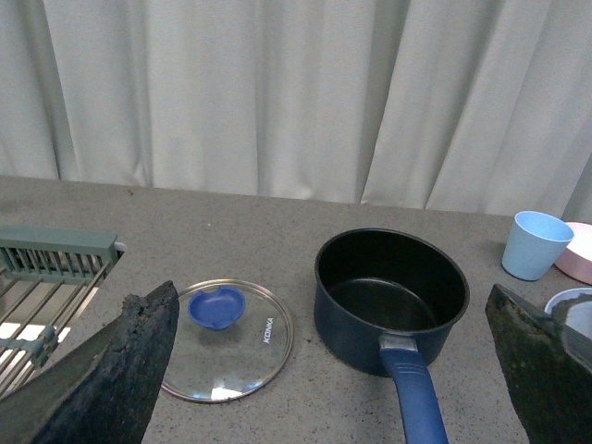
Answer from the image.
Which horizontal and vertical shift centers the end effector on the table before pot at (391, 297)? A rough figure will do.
Shift it 118 millimeters right and 259 millimeters down.
